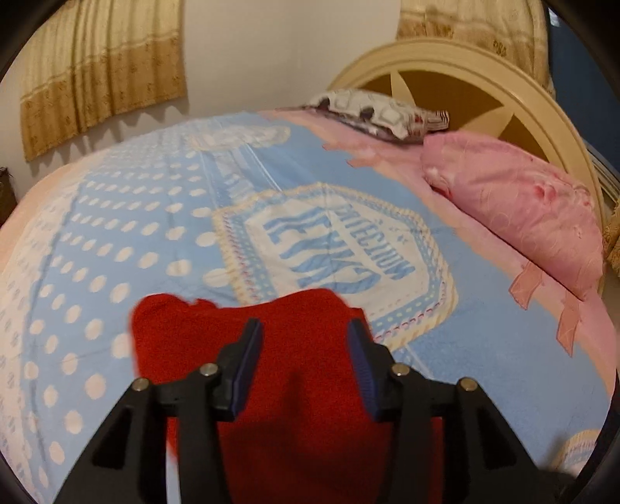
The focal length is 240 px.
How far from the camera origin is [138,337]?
16.5 centimetres

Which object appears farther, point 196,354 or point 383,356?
point 196,354

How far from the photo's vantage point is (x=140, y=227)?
0.316m

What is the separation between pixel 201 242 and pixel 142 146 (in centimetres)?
70.8

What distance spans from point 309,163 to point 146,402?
0.533 metres

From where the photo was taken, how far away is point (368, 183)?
1.501 ft

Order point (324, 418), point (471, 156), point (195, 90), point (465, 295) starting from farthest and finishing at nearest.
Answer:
point (195, 90) → point (471, 156) → point (465, 295) → point (324, 418)

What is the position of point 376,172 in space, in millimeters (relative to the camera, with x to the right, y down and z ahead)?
(172, -213, 504)

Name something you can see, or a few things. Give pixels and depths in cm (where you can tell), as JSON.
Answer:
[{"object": "cream round headboard", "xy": [504, 89]}, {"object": "patterned pillow", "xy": [380, 113], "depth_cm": 70.1}, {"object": "beige curtain", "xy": [101, 74]}, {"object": "pink pillow", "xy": [523, 209]}, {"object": "small red knit garment", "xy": [295, 392], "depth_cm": 15.2}, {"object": "blue dotted bedspread", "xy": [128, 240], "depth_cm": 29.4}]

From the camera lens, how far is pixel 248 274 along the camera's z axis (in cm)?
26.7

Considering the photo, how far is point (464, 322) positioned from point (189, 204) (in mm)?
445

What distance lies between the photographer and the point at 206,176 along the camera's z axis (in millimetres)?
438

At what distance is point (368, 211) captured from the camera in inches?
15.09

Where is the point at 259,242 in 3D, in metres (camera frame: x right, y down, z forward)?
(-0.058, -0.028, 0.308)

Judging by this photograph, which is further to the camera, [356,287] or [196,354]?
[356,287]

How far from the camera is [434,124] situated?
71.8 centimetres

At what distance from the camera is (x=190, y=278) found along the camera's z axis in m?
0.254

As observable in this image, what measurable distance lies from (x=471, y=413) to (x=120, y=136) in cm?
216.4
